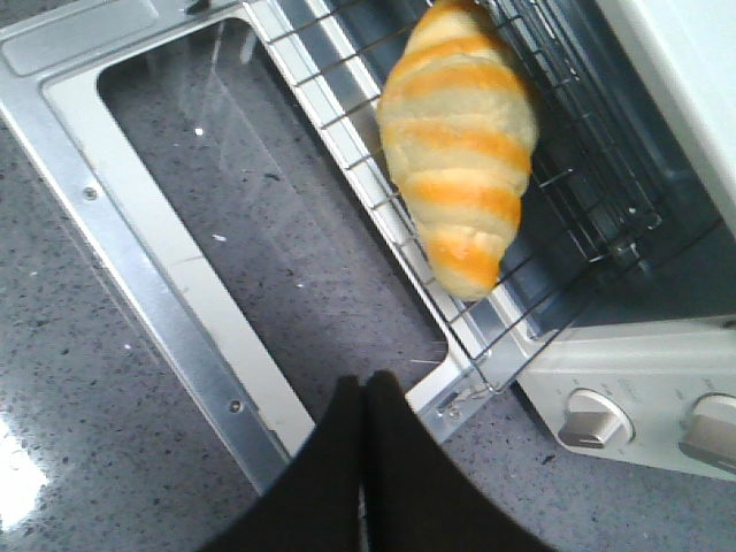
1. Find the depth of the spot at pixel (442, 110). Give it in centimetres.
It's about 25.4 centimetres away.
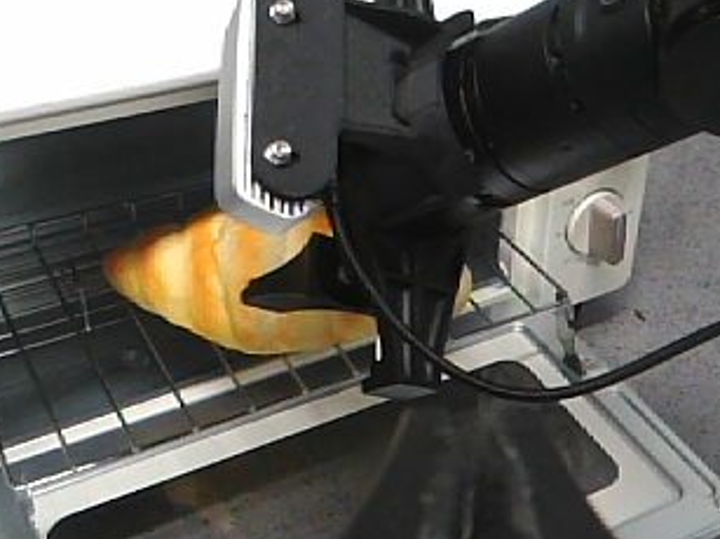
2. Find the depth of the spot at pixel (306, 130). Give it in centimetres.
It's about 31.6 centimetres away.
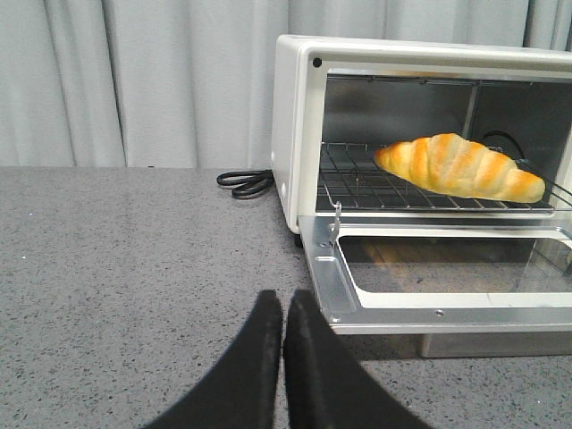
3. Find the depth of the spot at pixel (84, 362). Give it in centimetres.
It's about 29.8 centimetres away.
